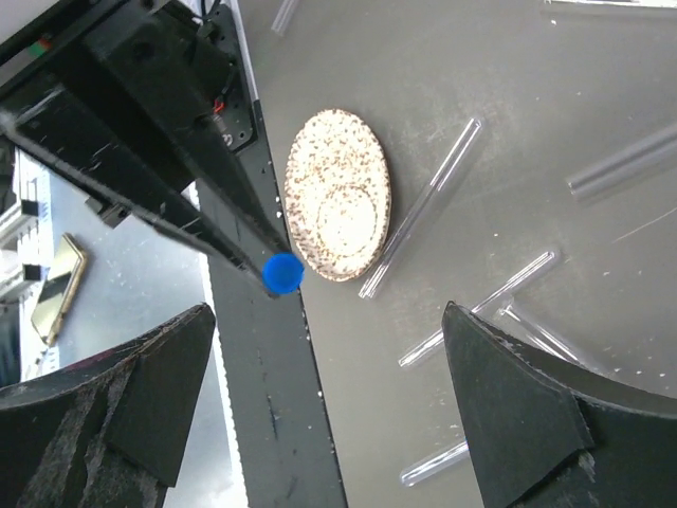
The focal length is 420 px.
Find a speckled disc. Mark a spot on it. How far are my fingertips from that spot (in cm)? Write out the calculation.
Where the fingertips would meet: pixel (327, 314), depth ≈ 14.9 cm
Speckled disc: pixel (336, 182), depth ≈ 39.9 cm
Ahead = object depth − fingertip depth = 39.9 − 14.9 = 25.0 cm
Right of the fingertips ≈ 0.2 cm
Down from the fingertips ≈ -9.2 cm
Distance = √(ahead² + right² + down²) = √(25.0² + 0.2² + (-9.2)²) = 26.6 cm
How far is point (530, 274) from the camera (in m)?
0.30
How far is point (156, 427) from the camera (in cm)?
10.0
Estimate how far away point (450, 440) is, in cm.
32.3
